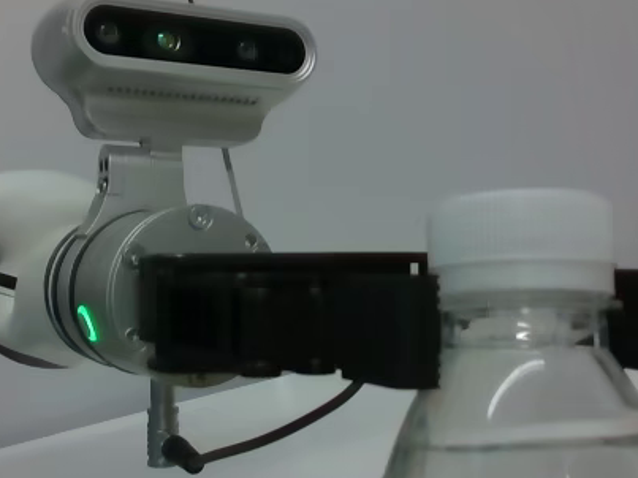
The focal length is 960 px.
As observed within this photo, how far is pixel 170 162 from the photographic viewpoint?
31.7 cm

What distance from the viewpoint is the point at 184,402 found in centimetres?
74.2

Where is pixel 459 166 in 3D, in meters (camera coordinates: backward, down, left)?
(-0.762, -0.056, -0.110)

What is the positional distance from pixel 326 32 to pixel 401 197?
141 millimetres

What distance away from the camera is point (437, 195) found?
0.76m

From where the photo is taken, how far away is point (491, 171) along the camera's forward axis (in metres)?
0.77

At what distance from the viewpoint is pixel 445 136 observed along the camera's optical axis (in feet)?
2.47

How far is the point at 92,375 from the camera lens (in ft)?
2.40

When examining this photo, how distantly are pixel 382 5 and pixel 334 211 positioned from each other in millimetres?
158

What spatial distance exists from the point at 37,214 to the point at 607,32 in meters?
0.53

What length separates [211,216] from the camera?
0.948 ft

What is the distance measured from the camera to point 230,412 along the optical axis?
0.71m

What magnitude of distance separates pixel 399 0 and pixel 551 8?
0.12 metres

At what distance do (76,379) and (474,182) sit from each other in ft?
1.14

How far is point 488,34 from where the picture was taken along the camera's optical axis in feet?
2.42

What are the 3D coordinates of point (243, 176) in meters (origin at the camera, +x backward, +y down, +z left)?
(-0.735, -0.048, 0.058)

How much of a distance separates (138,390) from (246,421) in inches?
4.55

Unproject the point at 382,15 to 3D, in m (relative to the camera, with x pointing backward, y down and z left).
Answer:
(-0.718, -0.165, -0.046)
